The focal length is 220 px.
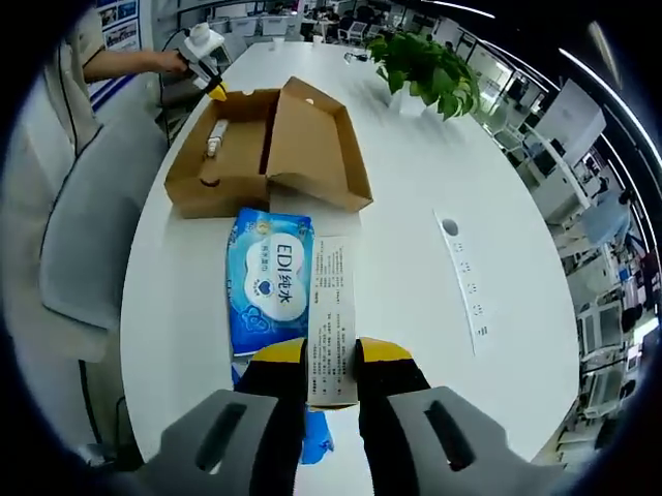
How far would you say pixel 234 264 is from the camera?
0.241 meters

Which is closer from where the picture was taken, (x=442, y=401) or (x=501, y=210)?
(x=442, y=401)

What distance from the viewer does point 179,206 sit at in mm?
267

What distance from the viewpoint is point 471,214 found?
0.421 metres

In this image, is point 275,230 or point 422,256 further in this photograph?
point 422,256

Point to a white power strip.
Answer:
(462, 274)

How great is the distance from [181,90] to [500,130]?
3204 millimetres

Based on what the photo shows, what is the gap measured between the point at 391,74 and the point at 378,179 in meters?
0.316

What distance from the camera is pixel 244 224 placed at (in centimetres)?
26.4

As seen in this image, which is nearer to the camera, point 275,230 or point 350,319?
point 350,319

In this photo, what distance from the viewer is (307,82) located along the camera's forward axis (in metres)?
0.611

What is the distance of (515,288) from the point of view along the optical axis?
1.149 feet

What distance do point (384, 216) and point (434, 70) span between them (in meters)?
0.421

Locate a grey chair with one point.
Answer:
(83, 238)

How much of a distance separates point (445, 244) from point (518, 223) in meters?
0.349

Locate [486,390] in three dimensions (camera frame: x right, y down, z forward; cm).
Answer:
(26.9, 25.5, 24.2)

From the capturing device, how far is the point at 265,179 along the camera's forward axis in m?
0.255

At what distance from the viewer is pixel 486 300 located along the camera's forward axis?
1.065 feet

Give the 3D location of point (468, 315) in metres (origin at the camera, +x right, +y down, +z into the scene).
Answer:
(0.231, 0.122, 0.305)
